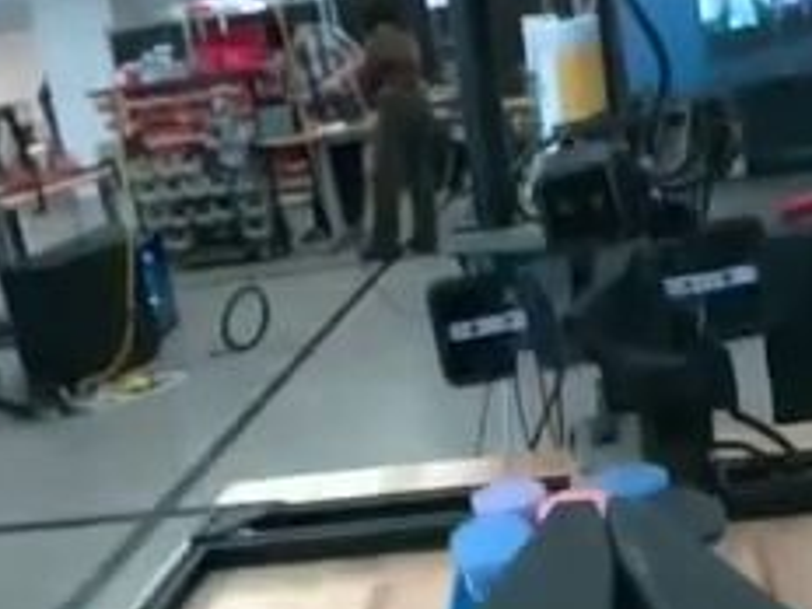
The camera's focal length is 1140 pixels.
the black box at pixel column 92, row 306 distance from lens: 4429 mm
